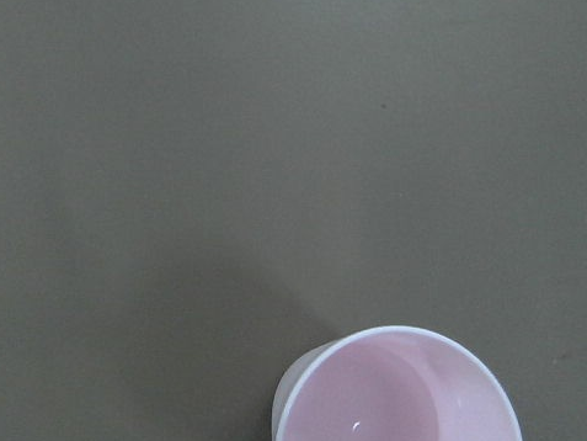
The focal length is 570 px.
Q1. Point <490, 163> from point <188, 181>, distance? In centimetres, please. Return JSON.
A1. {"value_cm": 14.7}

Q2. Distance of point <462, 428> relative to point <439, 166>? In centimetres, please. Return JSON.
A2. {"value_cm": 12.1}

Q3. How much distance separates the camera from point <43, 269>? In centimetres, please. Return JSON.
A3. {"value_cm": 24.3}

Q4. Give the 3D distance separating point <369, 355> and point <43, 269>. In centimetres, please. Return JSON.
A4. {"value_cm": 14.7}

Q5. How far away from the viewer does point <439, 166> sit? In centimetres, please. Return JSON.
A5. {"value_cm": 28.2}

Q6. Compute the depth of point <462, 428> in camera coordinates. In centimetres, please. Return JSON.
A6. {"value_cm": 22.1}

